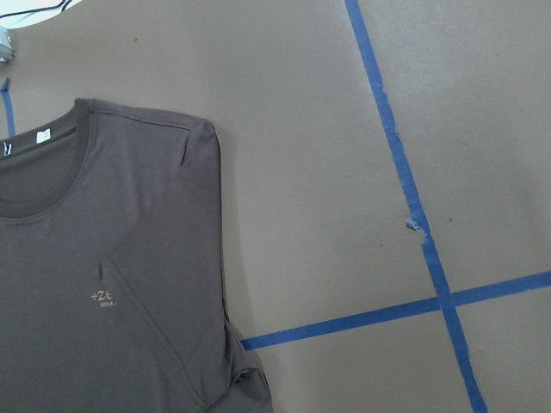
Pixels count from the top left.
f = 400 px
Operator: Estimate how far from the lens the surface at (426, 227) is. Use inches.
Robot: 12.0 inches
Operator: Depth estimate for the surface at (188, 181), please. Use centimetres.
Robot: 37.5 centimetres
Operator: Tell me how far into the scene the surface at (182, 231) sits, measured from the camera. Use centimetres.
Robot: 37.3 centimetres
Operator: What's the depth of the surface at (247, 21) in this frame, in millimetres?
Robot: 377 millimetres
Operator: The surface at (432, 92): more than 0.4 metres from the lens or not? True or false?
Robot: false
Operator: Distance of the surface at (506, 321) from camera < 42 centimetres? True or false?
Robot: true
